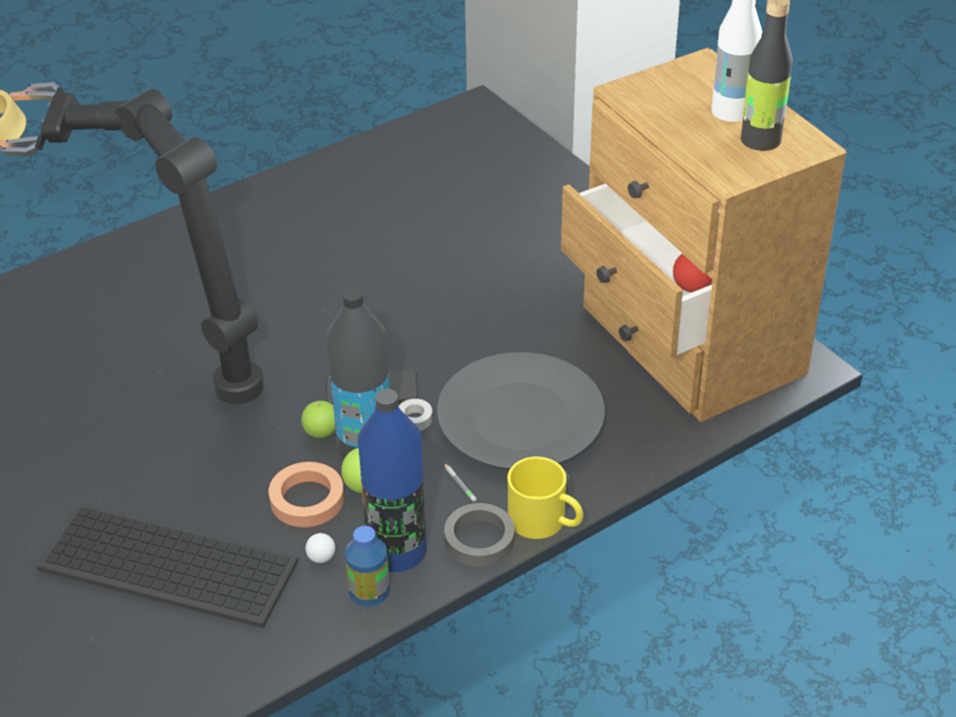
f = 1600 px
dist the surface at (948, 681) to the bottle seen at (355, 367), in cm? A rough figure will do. 145 centimeters
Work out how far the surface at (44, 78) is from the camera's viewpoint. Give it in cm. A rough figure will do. 473 centimeters
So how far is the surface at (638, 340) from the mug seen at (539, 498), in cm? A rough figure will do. 42 centimeters
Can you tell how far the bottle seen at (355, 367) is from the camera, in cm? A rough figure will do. 236 centimeters
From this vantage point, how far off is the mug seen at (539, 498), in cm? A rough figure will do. 232 centimeters
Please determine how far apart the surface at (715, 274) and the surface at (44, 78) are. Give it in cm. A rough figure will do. 296 centimeters
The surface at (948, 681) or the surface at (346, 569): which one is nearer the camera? the surface at (346, 569)
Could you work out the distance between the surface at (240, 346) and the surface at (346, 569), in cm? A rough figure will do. 46 centimeters
